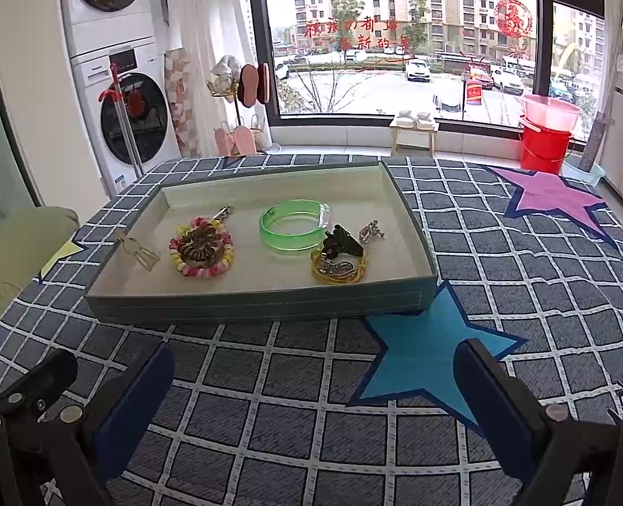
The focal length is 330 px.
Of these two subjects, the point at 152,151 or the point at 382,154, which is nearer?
the point at 152,151

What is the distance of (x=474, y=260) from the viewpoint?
0.932 feet

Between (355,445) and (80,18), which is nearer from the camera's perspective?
(355,445)

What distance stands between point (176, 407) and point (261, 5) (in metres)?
2.140

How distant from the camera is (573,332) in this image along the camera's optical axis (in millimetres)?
200

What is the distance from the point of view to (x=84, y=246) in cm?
36.5

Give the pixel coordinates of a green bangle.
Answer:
[293,223]

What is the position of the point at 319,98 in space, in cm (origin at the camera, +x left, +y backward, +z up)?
(-4.8, -198.9, 100.1)

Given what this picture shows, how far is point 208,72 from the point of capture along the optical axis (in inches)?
67.97

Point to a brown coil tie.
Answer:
(202, 247)

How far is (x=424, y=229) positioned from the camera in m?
0.329

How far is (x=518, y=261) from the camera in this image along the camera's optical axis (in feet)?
0.896

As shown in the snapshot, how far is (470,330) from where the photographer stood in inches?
8.78

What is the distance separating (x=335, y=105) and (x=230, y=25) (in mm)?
861

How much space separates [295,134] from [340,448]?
2129 mm

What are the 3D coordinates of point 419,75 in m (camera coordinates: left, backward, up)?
(-0.655, -1.732, 1.074)

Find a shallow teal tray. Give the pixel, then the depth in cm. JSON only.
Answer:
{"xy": [262, 303], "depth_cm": 23.4}

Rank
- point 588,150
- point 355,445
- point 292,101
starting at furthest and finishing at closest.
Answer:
point 292,101 > point 588,150 > point 355,445

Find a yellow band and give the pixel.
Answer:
(339, 257)

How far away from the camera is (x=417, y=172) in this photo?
0.434 metres

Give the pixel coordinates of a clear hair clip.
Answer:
(138,251)

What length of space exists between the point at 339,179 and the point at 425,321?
0.707ft
